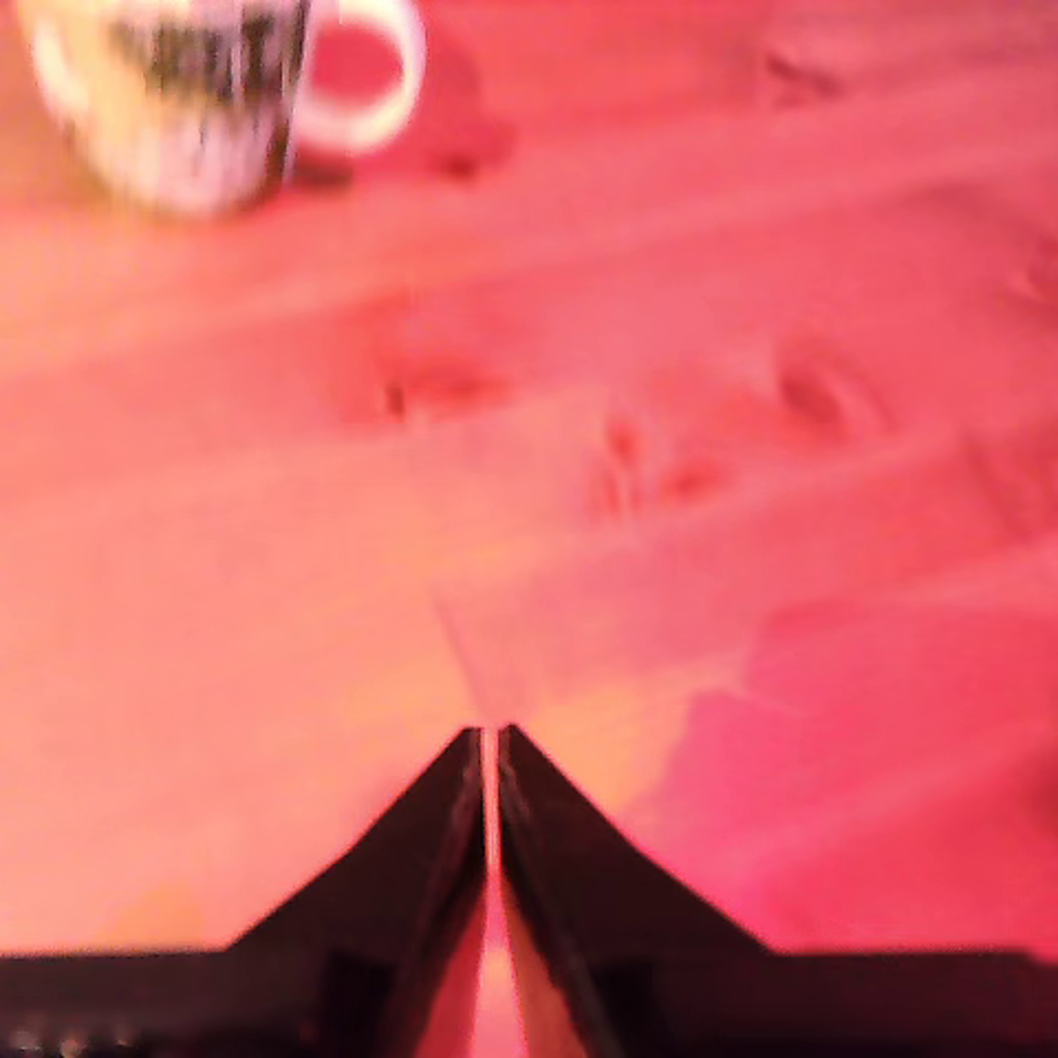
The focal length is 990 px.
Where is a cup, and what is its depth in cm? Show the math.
Pixel: (184, 100)
Opposite edges: (47, 106), (413, 106)
Size in the image = 413 − 47 = 366 px
True size ≈ 10.0 cm
Depth = focal length × true size / size in the image = 990 × 10.0 / 366 = 27.0 cm
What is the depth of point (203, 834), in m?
0.23
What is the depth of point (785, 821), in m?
0.26
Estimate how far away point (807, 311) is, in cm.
33.1
